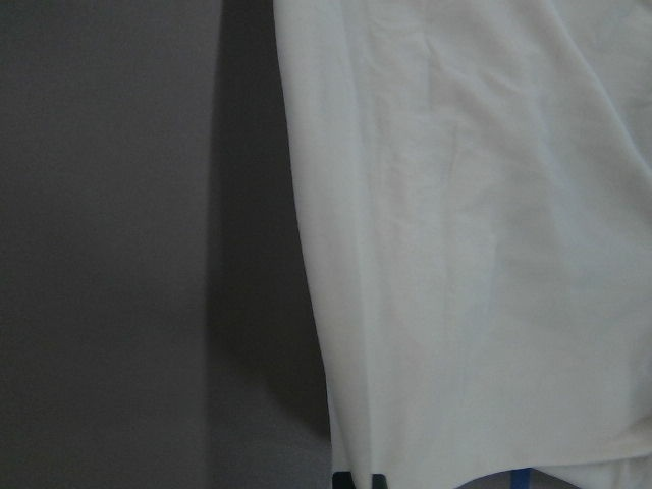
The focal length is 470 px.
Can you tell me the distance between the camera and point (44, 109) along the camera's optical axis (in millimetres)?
178

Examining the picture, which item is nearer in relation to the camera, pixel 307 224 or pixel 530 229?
pixel 307 224

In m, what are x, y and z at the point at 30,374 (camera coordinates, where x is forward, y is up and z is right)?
(0.174, -0.047, -0.110)

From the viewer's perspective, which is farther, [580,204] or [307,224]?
[580,204]

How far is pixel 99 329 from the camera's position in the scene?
18.1 centimetres

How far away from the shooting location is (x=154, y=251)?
18.7 centimetres

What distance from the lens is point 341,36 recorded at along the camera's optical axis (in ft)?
0.650

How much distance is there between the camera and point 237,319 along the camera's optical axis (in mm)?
195

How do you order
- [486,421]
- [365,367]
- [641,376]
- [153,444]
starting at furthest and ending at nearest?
[641,376] → [486,421] → [153,444] → [365,367]

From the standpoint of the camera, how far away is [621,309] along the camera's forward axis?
0.808ft

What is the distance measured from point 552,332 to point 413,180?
106 mm

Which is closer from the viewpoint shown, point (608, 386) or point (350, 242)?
point (350, 242)

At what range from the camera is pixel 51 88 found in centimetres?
17.8

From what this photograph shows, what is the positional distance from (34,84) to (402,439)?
0.199m

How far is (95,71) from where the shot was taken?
18.3 centimetres

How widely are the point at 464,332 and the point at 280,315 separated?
85mm

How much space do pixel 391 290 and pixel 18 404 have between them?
0.150m

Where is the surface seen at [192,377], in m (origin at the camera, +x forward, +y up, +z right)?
(0.190, -0.052, -0.054)

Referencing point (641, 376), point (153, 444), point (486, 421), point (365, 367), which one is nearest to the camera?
point (365, 367)

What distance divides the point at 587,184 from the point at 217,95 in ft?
0.611

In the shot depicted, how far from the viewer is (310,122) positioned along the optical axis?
0.175m

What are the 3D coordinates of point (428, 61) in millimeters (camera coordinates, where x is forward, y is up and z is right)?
(220, 86, 47)

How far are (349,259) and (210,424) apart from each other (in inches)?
3.53
